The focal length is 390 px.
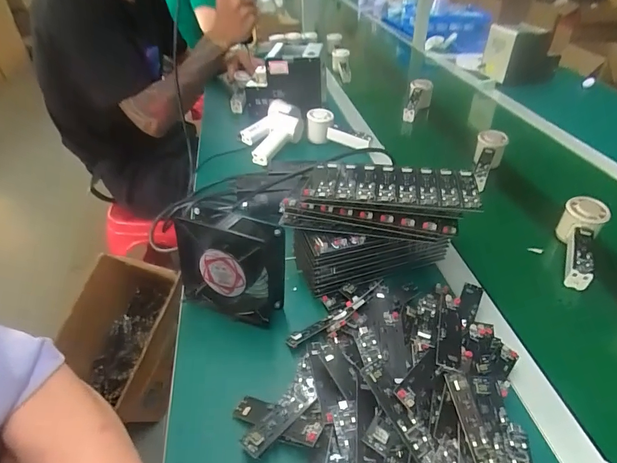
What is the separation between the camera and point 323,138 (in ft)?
2.841

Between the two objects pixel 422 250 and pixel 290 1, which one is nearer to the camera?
pixel 422 250

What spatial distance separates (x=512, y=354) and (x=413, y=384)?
0.136m

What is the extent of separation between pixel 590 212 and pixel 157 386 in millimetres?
1102

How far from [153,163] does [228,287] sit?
0.683 meters

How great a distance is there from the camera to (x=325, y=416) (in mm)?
355

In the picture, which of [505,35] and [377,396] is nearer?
[377,396]

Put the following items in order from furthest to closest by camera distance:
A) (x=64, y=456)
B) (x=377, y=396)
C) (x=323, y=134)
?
(x=323, y=134)
(x=377, y=396)
(x=64, y=456)

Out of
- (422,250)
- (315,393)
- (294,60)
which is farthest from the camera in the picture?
(294,60)

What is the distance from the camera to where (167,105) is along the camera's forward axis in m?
0.903

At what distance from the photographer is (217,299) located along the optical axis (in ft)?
1.600

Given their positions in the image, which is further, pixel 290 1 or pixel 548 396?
pixel 290 1

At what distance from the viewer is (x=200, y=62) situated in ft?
2.768

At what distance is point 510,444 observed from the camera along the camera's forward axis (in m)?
0.341

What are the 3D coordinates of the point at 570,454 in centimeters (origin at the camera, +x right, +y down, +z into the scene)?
(24.3, 20.7, 34.8)

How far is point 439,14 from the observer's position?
166.6cm

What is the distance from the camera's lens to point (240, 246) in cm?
45.4

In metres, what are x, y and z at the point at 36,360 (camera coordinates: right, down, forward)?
(-0.217, 0.103, 0.323)

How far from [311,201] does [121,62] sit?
0.875m

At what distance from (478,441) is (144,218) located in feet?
3.425

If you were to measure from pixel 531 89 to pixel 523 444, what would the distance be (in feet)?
3.859

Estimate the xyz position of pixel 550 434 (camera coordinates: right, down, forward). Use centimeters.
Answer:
(23.3, 19.6, 36.2)

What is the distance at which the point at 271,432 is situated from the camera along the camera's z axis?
350mm
